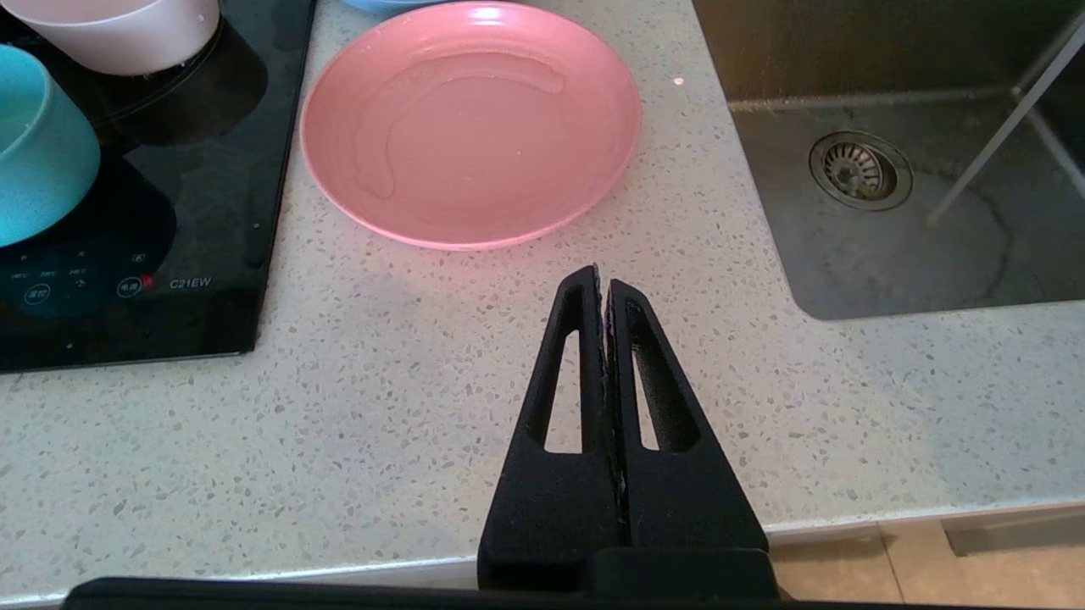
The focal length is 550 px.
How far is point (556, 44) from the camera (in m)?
0.379
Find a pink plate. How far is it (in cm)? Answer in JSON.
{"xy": [472, 113], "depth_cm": 37.0}
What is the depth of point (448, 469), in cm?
26.2
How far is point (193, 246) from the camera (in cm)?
31.7
